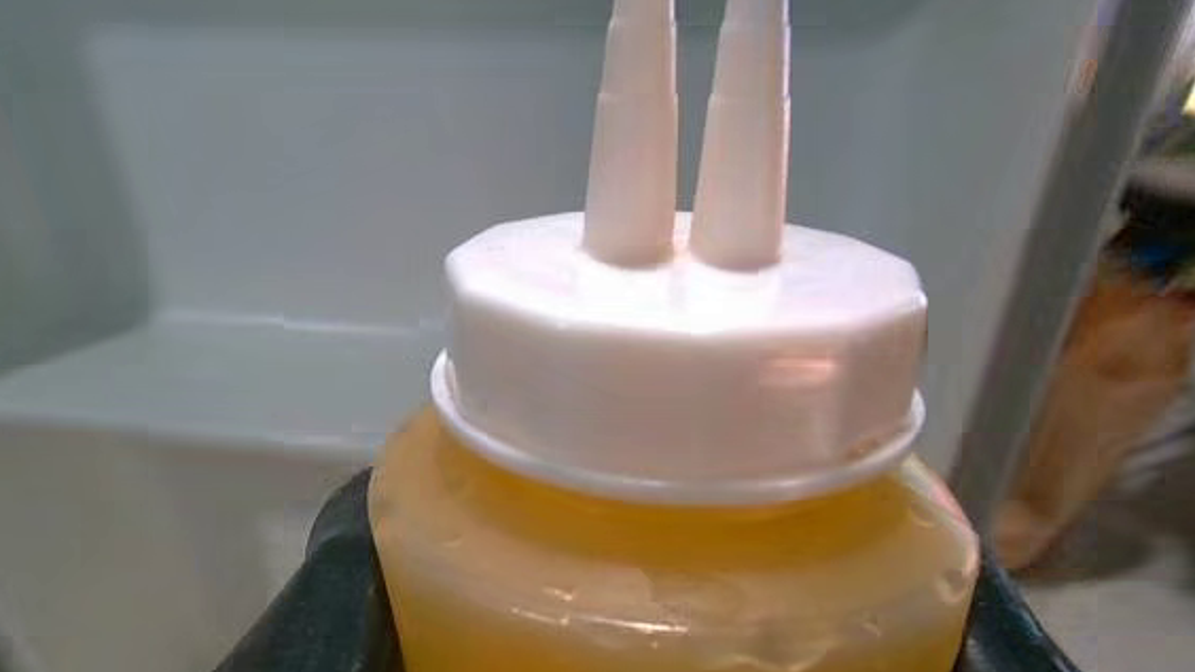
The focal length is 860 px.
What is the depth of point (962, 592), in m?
0.062
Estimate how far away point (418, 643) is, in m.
0.064
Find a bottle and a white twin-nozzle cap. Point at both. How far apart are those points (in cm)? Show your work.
Bottle: pixel (674, 560), depth: about 5.8 cm
White twin-nozzle cap: pixel (717, 355), depth: about 5.4 cm
Gap across the image: about 1.4 cm
Depth gap = 5.8 - 5.4 = 0.4 cm
Total distance = sqrt(gap across the image^2 + depth gap^2) = sqrt(1.4^2 + 0.4^2) = 1.5 cm
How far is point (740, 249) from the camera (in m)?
0.062
